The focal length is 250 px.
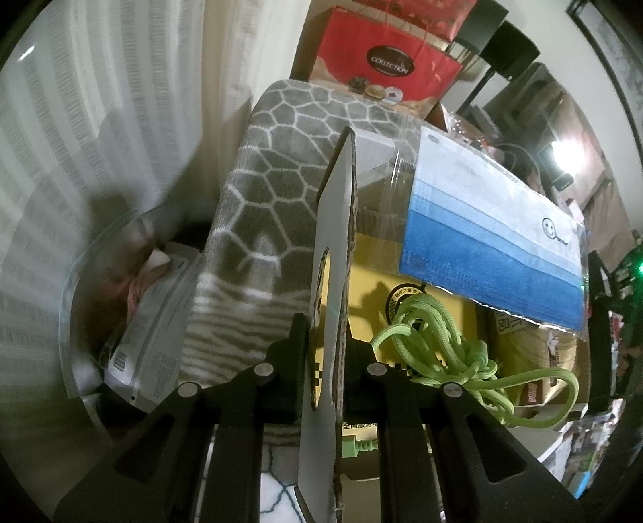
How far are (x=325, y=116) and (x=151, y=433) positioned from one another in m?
0.247

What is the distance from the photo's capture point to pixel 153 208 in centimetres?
34.7

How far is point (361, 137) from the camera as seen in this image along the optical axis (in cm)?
10.7

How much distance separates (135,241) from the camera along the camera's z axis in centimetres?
34.6

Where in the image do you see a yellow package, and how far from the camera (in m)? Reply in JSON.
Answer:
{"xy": [382, 298], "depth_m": 0.146}

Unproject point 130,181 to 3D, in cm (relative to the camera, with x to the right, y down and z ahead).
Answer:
(-26.2, -10.8, 26.1)

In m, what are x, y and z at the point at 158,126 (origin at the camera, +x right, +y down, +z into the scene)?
(-0.201, -0.166, 0.232)

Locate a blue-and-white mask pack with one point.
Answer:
(494, 250)

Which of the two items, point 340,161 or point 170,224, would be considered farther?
point 170,224

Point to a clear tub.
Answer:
(133, 314)

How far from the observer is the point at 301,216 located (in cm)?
15.6

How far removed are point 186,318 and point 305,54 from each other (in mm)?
592

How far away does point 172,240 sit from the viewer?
0.427 m

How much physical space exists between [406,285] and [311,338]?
8.2 centimetres

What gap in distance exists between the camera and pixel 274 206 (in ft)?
0.506

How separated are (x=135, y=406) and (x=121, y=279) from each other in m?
0.225

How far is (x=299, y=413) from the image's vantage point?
6.5 cm

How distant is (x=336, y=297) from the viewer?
0.081m

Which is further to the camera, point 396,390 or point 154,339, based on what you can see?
point 154,339

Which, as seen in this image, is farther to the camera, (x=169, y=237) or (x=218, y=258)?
(x=169, y=237)
